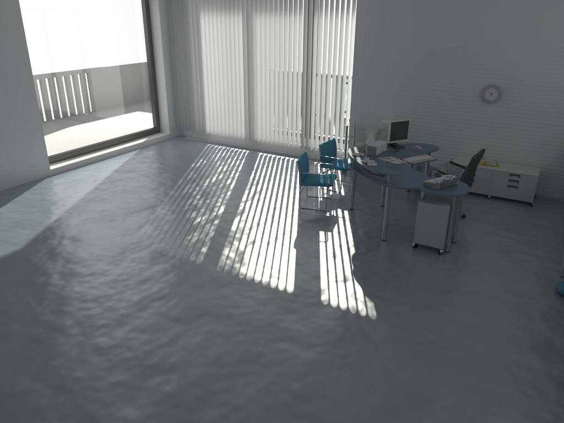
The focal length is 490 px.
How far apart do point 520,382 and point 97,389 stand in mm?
3280

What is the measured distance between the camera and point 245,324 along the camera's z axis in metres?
4.50

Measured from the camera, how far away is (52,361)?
4027 millimetres

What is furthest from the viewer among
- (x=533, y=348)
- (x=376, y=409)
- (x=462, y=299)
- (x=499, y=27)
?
(x=499, y=27)

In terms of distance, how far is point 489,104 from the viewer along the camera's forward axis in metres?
7.48

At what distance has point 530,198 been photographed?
721cm

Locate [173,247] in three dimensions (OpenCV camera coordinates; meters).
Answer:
(-1.31, 0.44, 5.93)

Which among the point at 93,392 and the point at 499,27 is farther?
the point at 499,27

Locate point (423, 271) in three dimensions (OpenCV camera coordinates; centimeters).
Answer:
(158, 66, 543)

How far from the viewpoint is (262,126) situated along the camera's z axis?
9790 mm

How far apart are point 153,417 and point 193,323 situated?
3.72 ft

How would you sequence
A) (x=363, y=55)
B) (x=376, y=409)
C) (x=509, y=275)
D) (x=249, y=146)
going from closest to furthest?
(x=376, y=409), (x=509, y=275), (x=363, y=55), (x=249, y=146)

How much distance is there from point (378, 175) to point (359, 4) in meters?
3.47

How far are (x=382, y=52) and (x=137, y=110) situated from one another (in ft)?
17.1

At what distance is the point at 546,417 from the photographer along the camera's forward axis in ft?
11.5

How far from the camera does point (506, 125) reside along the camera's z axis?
24.5 ft

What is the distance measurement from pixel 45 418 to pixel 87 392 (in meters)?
0.33

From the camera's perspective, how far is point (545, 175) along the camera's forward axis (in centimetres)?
742

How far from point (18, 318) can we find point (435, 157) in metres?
6.47

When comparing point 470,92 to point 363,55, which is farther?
point 363,55

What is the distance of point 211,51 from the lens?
9796mm

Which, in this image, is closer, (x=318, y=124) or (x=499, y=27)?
(x=499, y=27)

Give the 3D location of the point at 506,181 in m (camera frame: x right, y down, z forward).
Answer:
(3.35, -0.45, 7.29)
